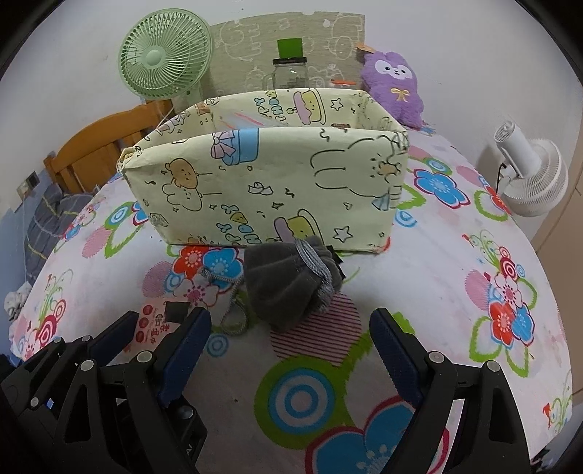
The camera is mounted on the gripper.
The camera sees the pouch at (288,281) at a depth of 12.2 cm.
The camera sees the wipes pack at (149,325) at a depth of 12.6 cm.
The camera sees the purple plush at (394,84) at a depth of 34.0 cm.
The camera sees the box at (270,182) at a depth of 12.6 cm.
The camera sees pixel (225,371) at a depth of 11.8 cm.
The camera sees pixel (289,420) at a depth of 9.7 cm.
